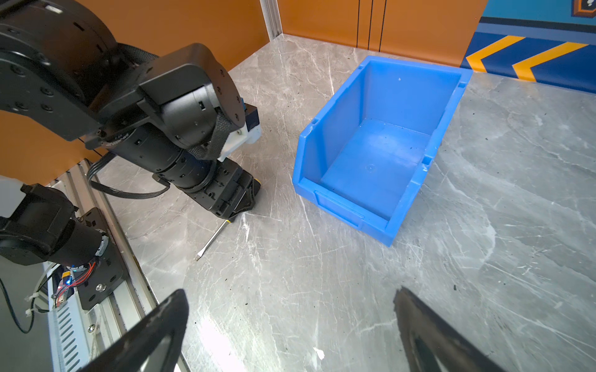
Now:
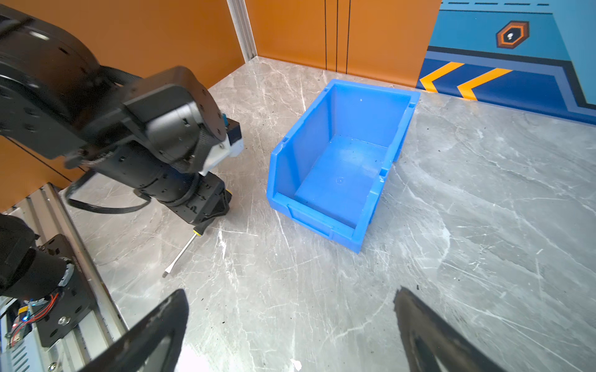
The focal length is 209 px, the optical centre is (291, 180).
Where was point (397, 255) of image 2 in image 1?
[432, 251]
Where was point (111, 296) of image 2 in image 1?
[141, 269]
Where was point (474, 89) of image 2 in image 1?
[533, 68]
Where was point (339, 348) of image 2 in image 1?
[364, 342]
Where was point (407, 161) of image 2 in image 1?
[447, 150]
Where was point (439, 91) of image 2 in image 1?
[489, 71]
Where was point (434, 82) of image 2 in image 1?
[483, 60]
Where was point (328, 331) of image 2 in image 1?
[353, 323]
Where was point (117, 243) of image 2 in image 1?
[146, 219]
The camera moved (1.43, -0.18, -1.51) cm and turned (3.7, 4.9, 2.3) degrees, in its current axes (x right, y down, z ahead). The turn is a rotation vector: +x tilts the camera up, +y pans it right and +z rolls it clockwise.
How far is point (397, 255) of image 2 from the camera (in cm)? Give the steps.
Match in image 1: (432, 251)
Lens distortion: small
With the camera's turn undone = (432, 251) rotated by (-3.7, -4.9, -2.3) degrees = (413, 257)
Shift in x = 413 − 397 = 16 px
Pixels from centre = 413 − 291 = 122 px
Depth = (focal length × move right − pixels from centre × move ahead) ÷ shift = (209 × 1.43 − 122 × (-1.51)) ÷ 16 = (298.87 − (-184.22)) ÷ 16 = 483.09 ÷ 16 = 30.2 cm
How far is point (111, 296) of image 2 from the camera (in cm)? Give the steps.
Match in image 1: (141, 269)
Lens distortion: small, but non-square pixels can throw off triangulation
Depth ≈ 32.9 cm
